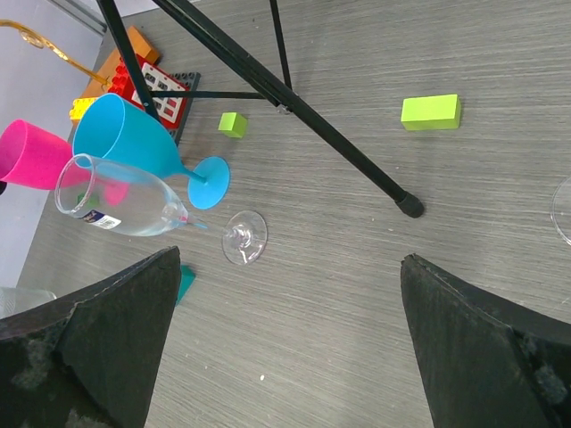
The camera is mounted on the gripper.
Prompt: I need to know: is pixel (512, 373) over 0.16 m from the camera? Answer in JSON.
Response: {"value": false}

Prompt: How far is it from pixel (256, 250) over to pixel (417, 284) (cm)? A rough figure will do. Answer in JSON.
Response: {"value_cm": 34}

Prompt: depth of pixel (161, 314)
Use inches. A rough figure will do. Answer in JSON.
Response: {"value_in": 5}

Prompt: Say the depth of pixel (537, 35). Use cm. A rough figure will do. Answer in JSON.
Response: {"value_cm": 35}

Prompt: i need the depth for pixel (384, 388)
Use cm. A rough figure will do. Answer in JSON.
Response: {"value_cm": 34}

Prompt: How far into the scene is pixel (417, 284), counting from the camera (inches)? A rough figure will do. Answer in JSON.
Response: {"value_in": 5}

